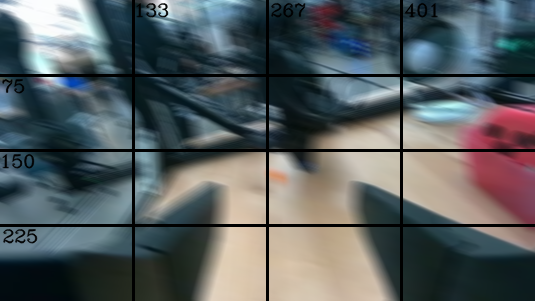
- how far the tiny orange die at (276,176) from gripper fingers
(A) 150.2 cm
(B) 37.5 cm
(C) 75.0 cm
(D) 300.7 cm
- B
